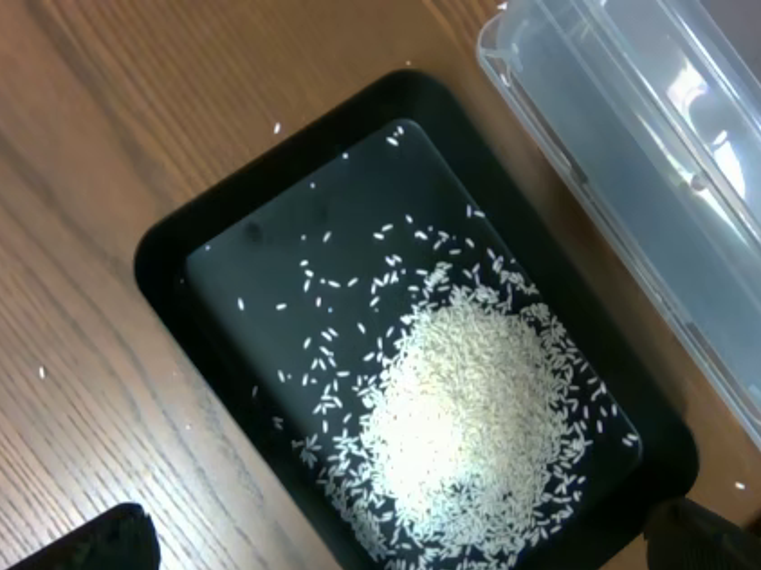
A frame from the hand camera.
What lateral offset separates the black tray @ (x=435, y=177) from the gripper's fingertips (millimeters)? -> Just about 22 millimeters right.
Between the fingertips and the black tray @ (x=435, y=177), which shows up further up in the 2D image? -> In the 2D image, the black tray @ (x=435, y=177) appears further up.
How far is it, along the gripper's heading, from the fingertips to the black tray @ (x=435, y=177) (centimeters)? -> Looks like 27.2 centimeters.
